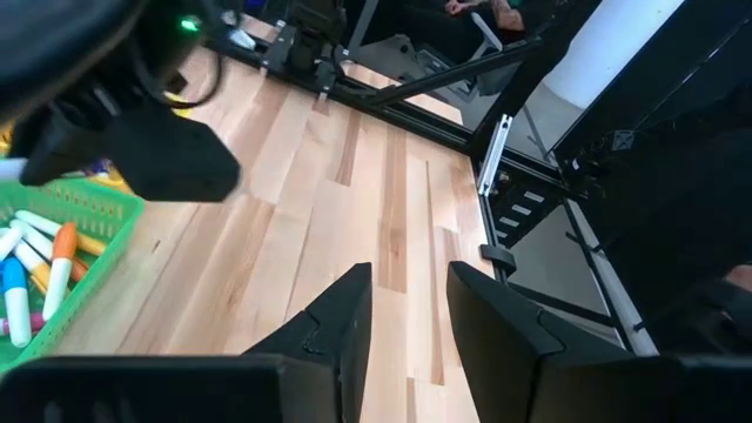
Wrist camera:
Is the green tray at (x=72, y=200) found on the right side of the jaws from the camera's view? No.
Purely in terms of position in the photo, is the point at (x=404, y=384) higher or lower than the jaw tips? Lower.
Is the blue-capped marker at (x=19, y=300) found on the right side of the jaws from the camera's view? No.
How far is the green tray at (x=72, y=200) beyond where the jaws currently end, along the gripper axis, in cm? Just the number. 21.3
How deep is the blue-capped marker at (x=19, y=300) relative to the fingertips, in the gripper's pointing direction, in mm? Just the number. 139
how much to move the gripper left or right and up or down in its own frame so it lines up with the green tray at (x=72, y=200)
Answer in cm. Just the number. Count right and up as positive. -27.6, -4.4
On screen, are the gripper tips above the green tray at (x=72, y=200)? No.
